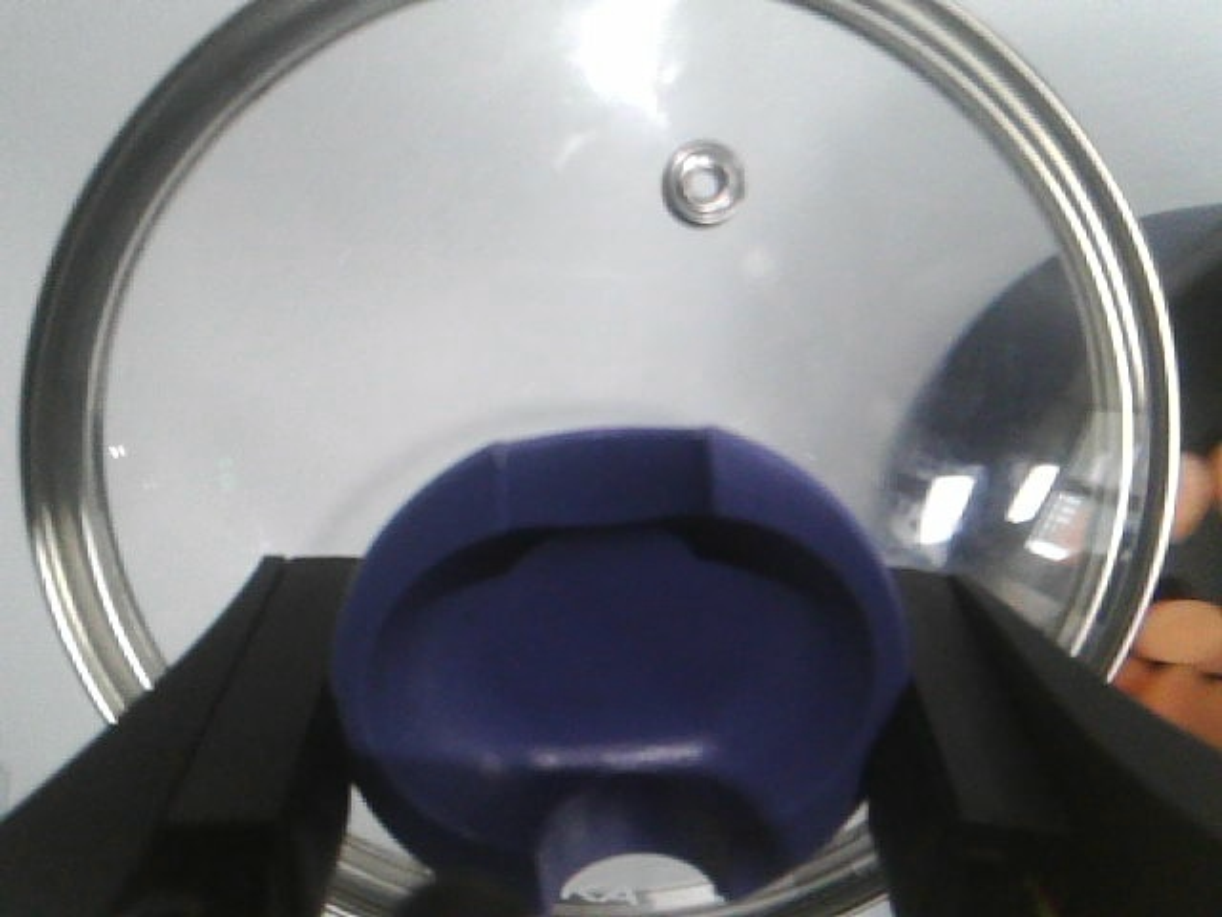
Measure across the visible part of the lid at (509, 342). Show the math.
Real size ≈ 19.8 cm
Edges: (28, 365), (1161, 313)
Size in pixels = √((1161 - 28)² + (365 - 313)²) = 1134 px
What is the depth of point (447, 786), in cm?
8.6
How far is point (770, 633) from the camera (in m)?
0.087
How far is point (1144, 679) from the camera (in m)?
0.269
